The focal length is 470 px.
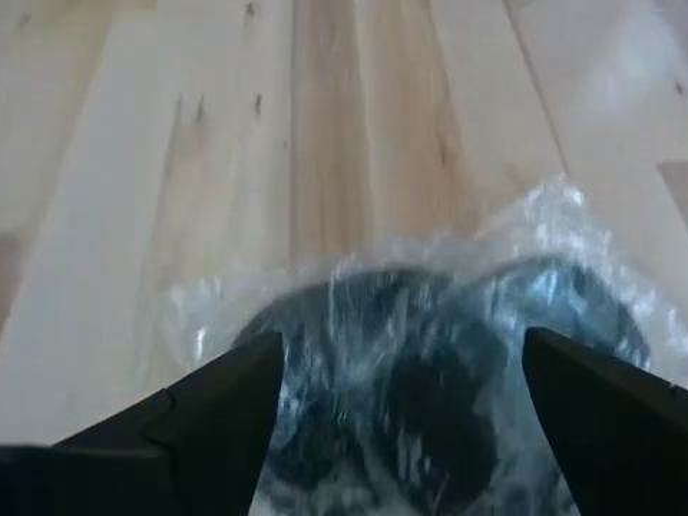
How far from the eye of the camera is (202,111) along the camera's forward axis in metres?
0.221

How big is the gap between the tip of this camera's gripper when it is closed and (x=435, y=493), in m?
0.054

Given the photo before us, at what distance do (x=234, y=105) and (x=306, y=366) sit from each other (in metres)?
0.136

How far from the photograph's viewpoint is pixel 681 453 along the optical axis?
59mm

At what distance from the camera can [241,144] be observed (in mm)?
210

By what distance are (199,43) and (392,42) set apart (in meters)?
0.102

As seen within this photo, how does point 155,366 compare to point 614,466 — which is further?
point 155,366

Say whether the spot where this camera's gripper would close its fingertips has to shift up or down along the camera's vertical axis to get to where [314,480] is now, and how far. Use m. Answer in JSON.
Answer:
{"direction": "down", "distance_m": 0.045}

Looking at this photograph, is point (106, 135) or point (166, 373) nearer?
point (166, 373)

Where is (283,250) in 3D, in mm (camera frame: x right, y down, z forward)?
(-23, -3, 181)

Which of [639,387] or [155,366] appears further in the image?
[155,366]

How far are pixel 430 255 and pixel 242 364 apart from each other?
0.364 feet

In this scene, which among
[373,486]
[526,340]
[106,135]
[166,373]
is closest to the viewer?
[526,340]

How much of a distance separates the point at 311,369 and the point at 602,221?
0.444 ft

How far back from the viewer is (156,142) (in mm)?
210

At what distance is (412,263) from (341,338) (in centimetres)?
4.4

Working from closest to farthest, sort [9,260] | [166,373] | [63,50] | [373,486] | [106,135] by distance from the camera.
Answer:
1. [373,486]
2. [166,373]
3. [9,260]
4. [106,135]
5. [63,50]

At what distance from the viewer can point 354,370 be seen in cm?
14.7

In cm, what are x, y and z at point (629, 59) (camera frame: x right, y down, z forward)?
(15.7, -10.9, 24.6)

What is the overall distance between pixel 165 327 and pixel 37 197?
84mm

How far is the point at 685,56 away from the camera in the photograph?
0.248m

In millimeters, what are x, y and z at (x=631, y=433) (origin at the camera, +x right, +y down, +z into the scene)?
(44, 27, 68)

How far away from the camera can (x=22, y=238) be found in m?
0.183

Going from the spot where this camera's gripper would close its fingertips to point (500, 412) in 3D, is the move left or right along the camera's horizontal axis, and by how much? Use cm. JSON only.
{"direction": "right", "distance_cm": 3.3}

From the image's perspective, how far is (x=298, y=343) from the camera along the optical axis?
0.502 ft

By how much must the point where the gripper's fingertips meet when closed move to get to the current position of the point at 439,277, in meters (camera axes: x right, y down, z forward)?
(0.019, -0.013, 0.059)

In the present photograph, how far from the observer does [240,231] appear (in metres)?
0.185
